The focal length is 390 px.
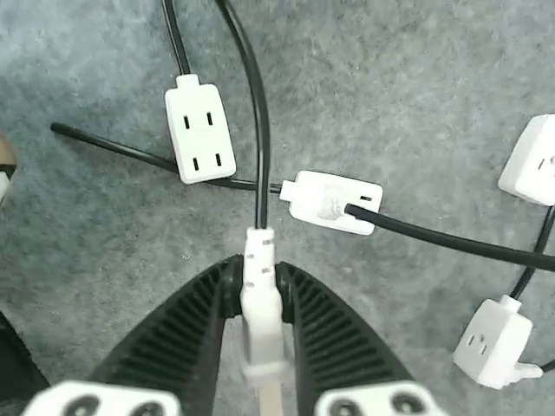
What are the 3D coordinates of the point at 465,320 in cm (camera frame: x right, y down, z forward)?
(12.0, 7.5, 26.3)

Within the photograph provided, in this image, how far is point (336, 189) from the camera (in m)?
0.217

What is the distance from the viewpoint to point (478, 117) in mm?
242

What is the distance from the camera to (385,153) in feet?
0.783

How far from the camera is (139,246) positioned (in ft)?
0.755

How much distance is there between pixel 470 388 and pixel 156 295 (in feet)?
0.727

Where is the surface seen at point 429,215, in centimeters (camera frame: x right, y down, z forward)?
(9.1, 0.5, 24.9)

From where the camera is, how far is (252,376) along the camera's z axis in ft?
0.414

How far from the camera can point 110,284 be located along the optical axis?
0.232m

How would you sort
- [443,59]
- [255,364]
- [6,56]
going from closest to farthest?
[255,364]
[6,56]
[443,59]

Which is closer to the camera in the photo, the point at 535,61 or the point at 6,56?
the point at 6,56

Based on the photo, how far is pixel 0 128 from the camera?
0.691 feet

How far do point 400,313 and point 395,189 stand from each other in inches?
3.22

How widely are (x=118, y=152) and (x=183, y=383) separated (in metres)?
0.171

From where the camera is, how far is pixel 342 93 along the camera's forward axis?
230mm

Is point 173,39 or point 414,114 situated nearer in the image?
point 173,39

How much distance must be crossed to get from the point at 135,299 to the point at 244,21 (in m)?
0.173

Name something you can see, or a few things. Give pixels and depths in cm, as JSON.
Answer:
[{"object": "white connector block", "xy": [332, 202], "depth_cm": 21.7}, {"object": "white outlet socket", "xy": [200, 138], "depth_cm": 20.4}, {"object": "white two-prong plug", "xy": [259, 299], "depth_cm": 11.6}]
